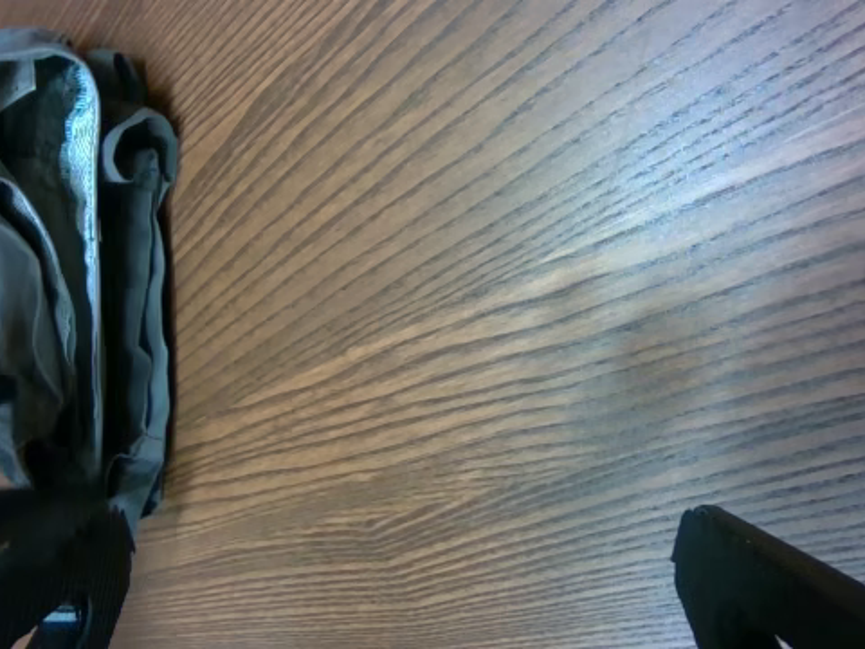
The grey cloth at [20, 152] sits 11.4 inches from the gripper's fingertips.
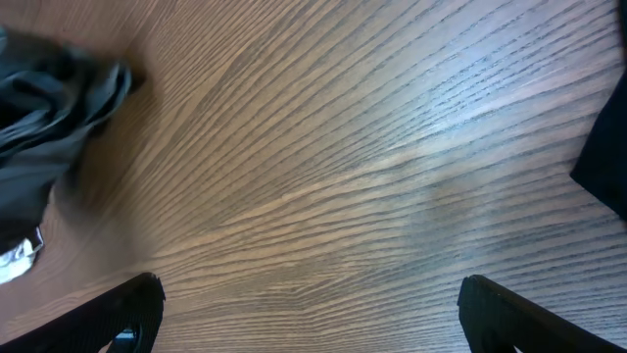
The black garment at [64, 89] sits 13.4 inches from the gripper's fingertips.
